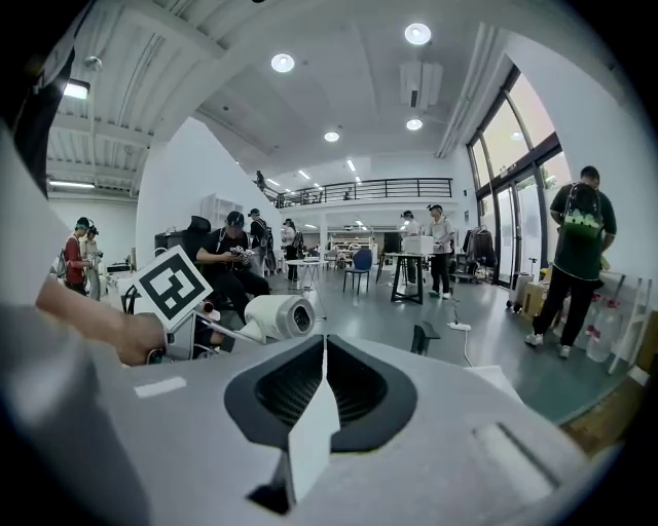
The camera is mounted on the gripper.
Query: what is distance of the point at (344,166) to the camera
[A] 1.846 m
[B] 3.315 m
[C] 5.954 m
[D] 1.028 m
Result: [C]
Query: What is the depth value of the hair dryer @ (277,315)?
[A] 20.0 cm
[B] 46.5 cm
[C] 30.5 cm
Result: [A]
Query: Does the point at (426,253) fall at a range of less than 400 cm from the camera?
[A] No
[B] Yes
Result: [B]
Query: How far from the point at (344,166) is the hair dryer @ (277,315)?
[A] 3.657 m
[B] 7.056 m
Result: [B]
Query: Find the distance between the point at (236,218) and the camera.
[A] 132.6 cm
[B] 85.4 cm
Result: [A]
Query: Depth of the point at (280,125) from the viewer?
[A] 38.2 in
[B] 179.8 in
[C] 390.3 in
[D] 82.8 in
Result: [B]
